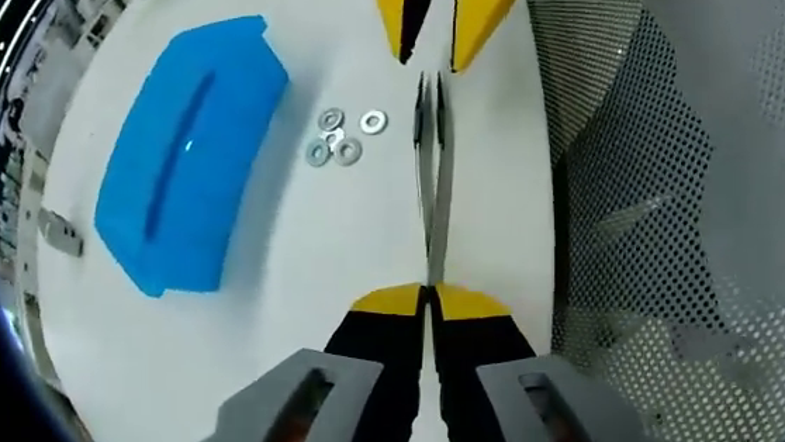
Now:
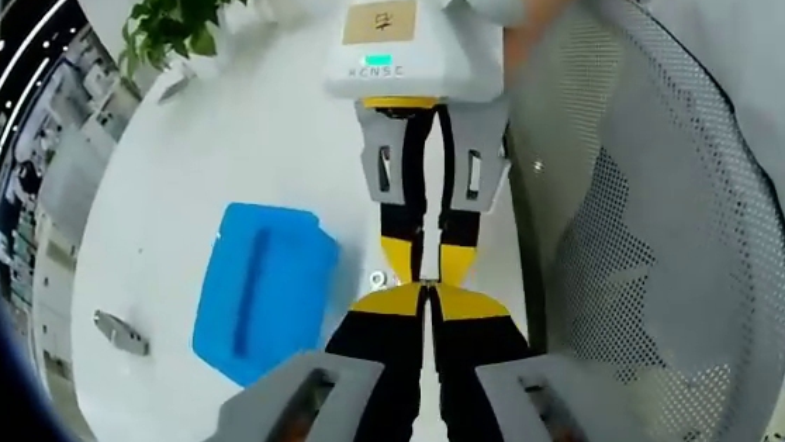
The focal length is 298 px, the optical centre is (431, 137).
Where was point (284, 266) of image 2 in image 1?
[221, 114]
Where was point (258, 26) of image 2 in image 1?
out of view
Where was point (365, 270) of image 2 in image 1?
[317, 111]
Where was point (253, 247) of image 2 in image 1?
[194, 95]
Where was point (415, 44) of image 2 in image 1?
out of view
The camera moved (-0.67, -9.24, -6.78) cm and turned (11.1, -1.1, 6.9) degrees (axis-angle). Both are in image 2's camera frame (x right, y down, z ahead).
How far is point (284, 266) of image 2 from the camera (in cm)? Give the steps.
Same point in image 1: (221, 114)
Lens distortion: too large to triangulate
Depth by eye ≈ 25.3 cm
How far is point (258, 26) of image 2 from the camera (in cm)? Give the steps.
Same point in image 1: out of view, so can't triangulate
Depth by eye ≈ 67.7 cm
